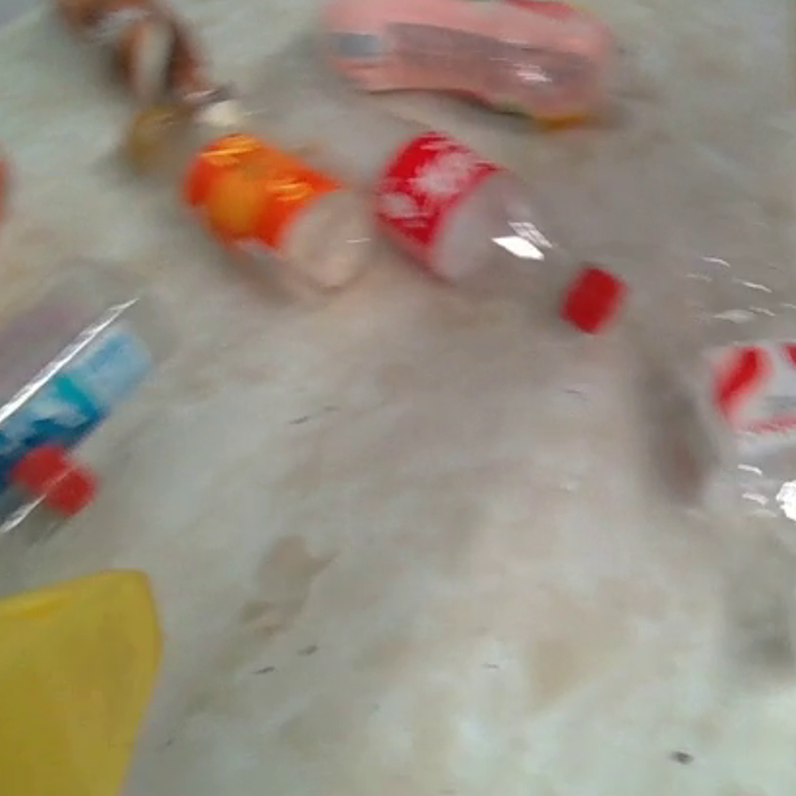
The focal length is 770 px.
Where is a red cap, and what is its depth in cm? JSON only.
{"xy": [47, 475], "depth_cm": 29.6}
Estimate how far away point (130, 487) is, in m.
0.338
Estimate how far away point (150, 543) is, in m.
0.323
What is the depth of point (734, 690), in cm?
29.4
